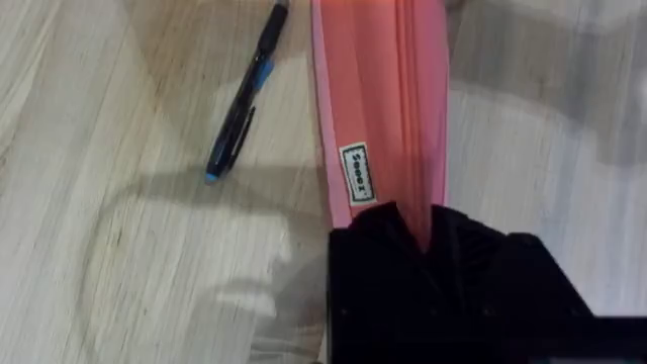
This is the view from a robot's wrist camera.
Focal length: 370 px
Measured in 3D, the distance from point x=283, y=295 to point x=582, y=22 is 314 mm.
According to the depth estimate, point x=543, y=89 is 284 mm from the camera.
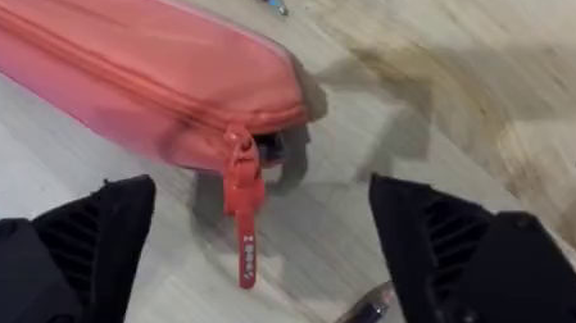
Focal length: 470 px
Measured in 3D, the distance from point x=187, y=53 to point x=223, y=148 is 49 mm.
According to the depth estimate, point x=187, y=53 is 212 mm from the camera.
